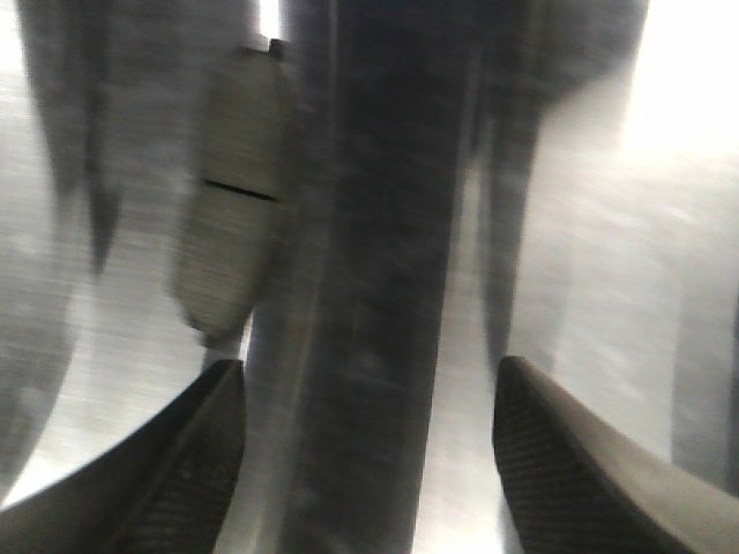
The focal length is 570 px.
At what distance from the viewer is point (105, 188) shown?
22.5 cm

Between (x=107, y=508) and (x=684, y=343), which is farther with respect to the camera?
(x=684, y=343)

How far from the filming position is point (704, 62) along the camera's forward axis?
0.193 m

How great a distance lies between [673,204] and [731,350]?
5.5cm

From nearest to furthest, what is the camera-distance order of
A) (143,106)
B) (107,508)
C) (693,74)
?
1. (107,508)
2. (693,74)
3. (143,106)

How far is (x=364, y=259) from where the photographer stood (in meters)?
0.210

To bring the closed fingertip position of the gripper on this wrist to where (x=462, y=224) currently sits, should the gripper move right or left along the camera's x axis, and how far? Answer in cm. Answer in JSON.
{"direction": "right", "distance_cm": 3.4}

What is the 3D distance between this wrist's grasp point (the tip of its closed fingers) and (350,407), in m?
0.093

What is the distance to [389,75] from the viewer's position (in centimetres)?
20.7

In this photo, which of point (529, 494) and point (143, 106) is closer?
point (529, 494)

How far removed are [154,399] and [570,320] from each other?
16.5cm

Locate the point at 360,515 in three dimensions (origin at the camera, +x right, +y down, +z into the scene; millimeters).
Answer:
(-3, 95, 210)

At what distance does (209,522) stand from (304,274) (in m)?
0.125

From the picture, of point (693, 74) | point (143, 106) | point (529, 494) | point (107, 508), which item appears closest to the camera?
point (107, 508)

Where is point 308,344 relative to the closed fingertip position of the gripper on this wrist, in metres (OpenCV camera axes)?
(-0.022, 0.002, 0.092)

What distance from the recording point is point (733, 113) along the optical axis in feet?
0.634

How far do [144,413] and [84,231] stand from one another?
0.077 m

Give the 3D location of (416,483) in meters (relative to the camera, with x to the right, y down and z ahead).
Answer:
(0.018, 0.083, 0.209)

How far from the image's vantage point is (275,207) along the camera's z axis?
0.674 ft

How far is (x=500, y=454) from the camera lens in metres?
0.114

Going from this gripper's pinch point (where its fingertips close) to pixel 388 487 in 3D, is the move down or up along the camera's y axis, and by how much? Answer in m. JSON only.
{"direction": "down", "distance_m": 0.054}

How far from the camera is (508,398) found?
109 mm

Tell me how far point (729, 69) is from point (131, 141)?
0.217 meters

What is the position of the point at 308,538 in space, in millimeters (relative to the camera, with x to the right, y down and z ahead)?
(-23, 108, 220)

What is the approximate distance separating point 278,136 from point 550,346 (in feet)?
0.407

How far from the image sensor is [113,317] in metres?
0.229
